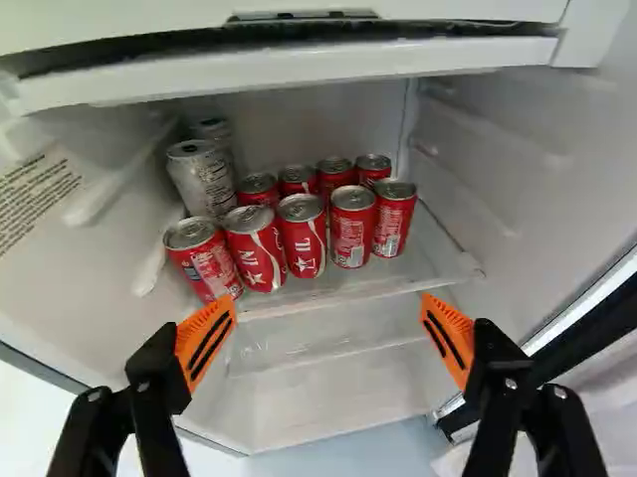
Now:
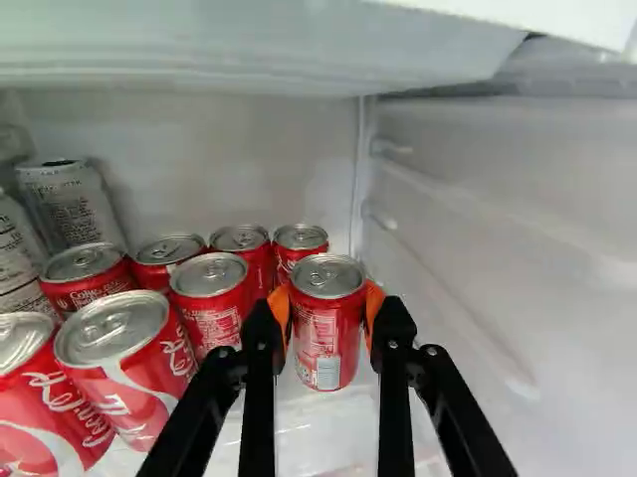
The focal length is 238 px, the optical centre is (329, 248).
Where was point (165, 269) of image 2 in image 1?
[301, 185]
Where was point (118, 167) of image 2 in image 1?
[238, 120]
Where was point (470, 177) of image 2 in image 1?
[493, 114]
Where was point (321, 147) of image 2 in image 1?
[379, 91]
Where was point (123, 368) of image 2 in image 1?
[313, 224]
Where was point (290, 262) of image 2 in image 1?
[368, 179]
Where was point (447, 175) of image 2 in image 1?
[478, 112]
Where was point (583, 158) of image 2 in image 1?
[550, 104]
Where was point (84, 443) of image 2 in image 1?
[282, 270]
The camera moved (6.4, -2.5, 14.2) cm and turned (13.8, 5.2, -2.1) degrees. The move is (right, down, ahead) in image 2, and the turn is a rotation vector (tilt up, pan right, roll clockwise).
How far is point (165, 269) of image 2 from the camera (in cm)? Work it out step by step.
Match in image 1: (301, 185)
Lens distortion: small
Without the rotation = (301, 185) rotated by (-13.8, -5.2, 2.1) degrees = (281, 242)
Shift in x = 281 - 165 = 116 px
Pixels from centre = 281 - 329 = -48 px
Depth = (focal length * move right - pixels from centre * move ahead) / shift = (238 * 6.4 - (-48) * 14.2) / 116 = (1523.2 - (-681.6)) / 116 = 2204.8 / 116 = 19.0 cm
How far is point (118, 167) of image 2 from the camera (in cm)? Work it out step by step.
Match in image 1: (238, 120)
Lens distortion: small
Without the rotation = (238, 120) rotated by (-13.8, -5.2, 2.1) degrees = (226, 180)
Shift in x = 226 - 118 = 108 px
Pixels from centre = 226 - 329 = -103 px
Depth = (focal length * move right - pixels from centre * move ahead) / shift = (238 * 6.4 - (-103) * 14.2) / 108 = (1523.2 - (-1462.6)) / 108 = 2985.8 / 108 = 27.6 cm
